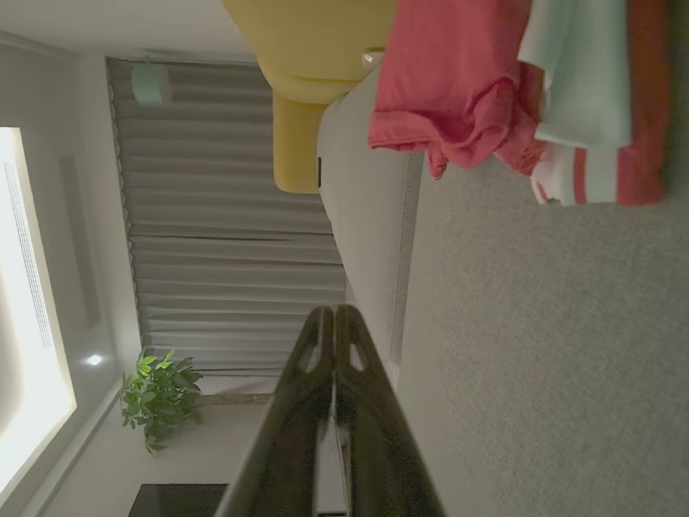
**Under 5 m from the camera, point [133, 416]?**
Yes

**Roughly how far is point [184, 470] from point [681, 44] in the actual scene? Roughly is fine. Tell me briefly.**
Straight-line distance, point [184, 470] to point [681, 44]: 3.6 m.

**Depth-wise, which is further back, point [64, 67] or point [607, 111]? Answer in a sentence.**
In this photo, of point [64, 67] and point [607, 111], the more distant one is point [64, 67].

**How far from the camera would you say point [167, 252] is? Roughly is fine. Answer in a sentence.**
The distance between the lens and point [167, 252] is 3.9 m.

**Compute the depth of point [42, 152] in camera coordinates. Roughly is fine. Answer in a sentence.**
Point [42, 152] is at a depth of 3.0 m.

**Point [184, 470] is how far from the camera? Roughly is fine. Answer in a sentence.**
Point [184, 470] appears at a camera distance of 3.0 m.

